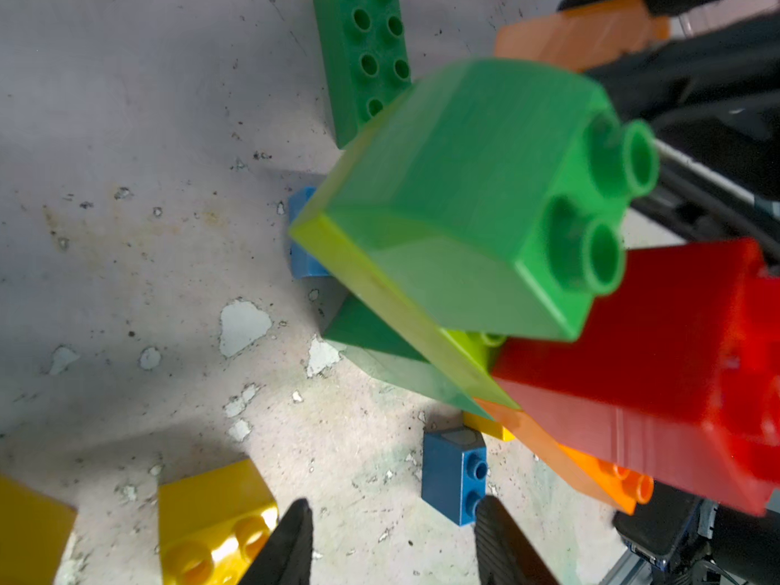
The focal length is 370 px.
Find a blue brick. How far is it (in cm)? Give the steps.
Position in the image: (453, 450)
Edge pixels: (422, 475), (486, 476)
Span in pixels = √((486 − 422)² + (476 − 475)²) = 64 px
Physical span ≈ 3.1 cm
Distance from the camera = focal length × physical span / span in pixels = 370 × 3.1 / 64 = 17.9 cm
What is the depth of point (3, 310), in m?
0.108
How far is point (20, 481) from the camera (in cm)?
11.0
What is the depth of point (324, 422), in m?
0.161
